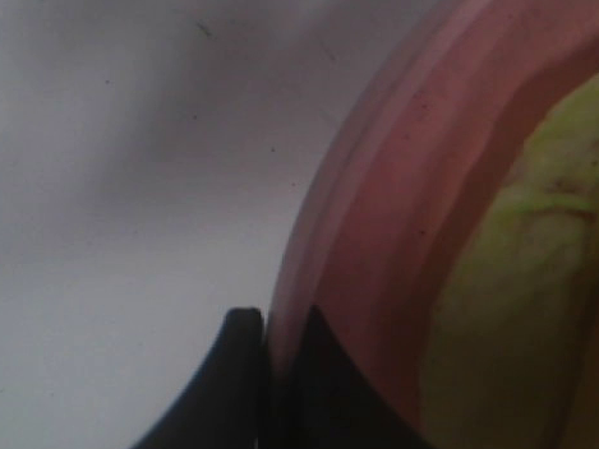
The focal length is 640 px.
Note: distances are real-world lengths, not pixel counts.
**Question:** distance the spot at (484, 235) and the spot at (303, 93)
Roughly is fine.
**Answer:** The spot at (484, 235) and the spot at (303, 93) sit about 4 inches from each other.

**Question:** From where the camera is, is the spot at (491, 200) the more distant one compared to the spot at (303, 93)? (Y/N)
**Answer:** N

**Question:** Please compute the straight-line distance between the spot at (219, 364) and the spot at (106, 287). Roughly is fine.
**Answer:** In the real scene, the spot at (219, 364) and the spot at (106, 287) are separated by 5 inches, point to point.

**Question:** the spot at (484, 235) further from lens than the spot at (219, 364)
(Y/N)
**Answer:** Y

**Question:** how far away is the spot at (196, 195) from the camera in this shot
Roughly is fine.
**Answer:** From where the picture was taken, the spot at (196, 195) is about 8 inches away.

